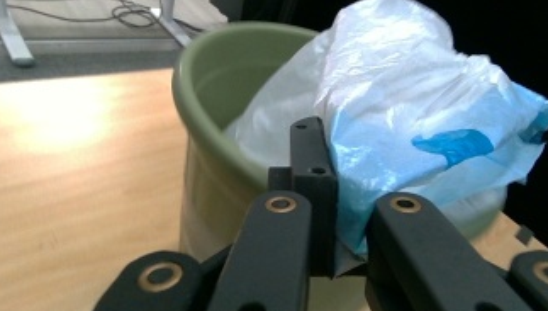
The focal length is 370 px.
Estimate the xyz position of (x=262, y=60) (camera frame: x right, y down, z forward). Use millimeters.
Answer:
(-9, -77, 302)

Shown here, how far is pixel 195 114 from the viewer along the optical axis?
0.178 metres

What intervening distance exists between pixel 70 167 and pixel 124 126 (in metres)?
0.087

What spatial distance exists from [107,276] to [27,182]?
0.127m

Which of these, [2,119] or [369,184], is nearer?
[369,184]

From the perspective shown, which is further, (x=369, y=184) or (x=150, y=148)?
(x=150, y=148)

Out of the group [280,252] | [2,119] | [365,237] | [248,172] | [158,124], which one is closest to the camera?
[280,252]

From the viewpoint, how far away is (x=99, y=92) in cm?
49.0

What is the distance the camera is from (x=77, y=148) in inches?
15.98

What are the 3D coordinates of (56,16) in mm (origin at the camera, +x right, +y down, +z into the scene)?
(-1022, -658, 1814)

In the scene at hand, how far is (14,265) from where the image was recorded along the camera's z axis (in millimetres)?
297

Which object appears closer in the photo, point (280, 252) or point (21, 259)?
point (280, 252)

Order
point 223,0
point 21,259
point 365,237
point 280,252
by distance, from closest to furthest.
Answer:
1. point 280,252
2. point 365,237
3. point 21,259
4. point 223,0

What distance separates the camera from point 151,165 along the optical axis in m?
0.418

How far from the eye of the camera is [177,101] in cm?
19.0

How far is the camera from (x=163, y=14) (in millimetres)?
2048

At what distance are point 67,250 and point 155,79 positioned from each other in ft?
0.989

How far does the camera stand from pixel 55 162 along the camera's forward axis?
384mm

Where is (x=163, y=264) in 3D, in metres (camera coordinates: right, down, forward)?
(-0.018, 0.018, 0.063)

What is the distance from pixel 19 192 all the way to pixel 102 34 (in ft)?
5.544

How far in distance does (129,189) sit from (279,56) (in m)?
0.205

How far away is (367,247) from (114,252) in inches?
11.79

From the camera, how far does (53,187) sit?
361 millimetres
